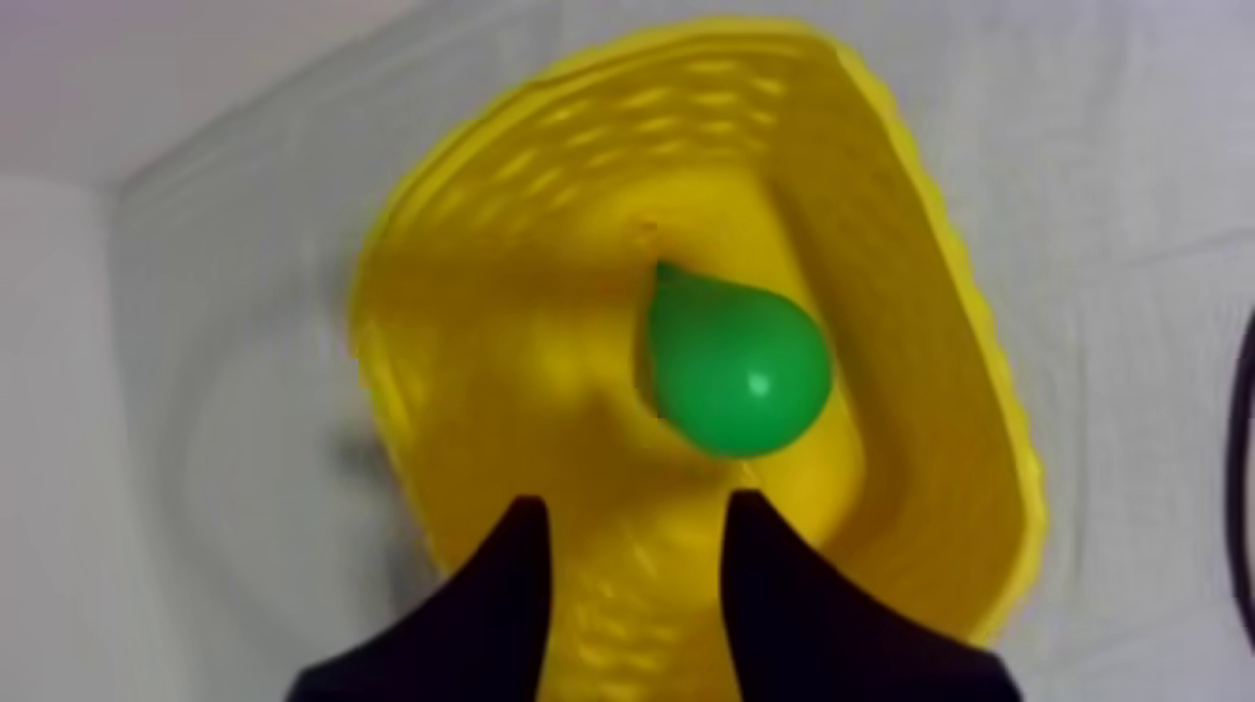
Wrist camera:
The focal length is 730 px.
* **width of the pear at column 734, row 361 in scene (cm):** 7.2
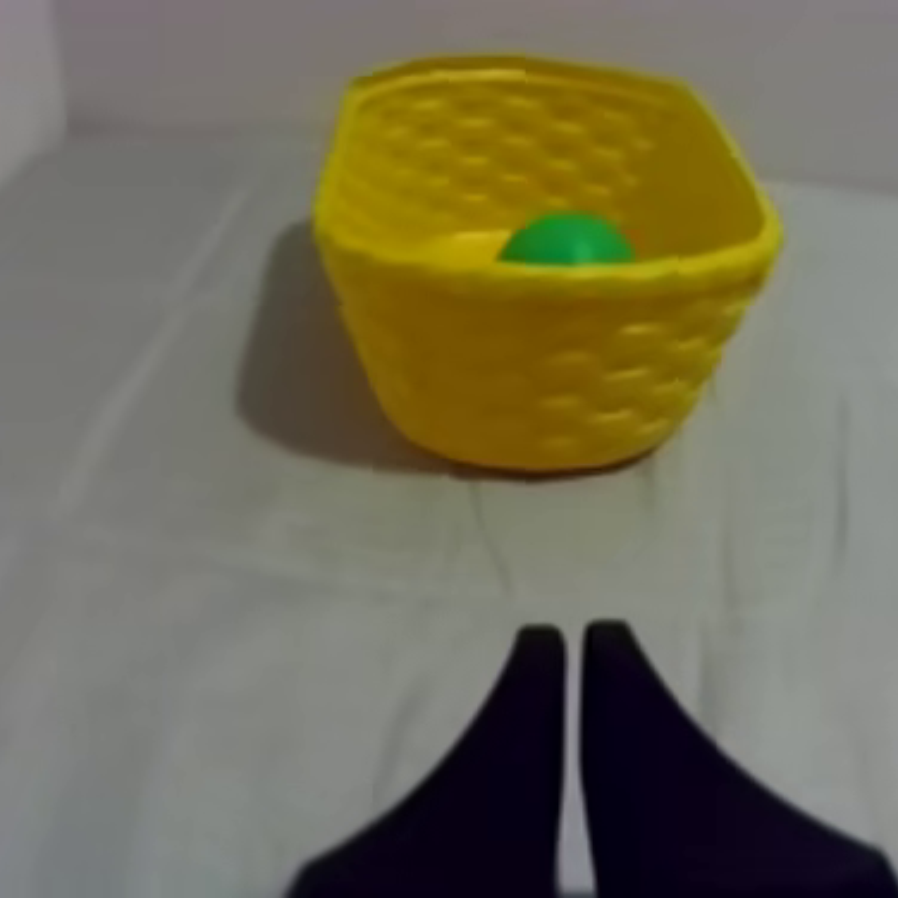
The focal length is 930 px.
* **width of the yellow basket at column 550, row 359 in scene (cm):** 17.6
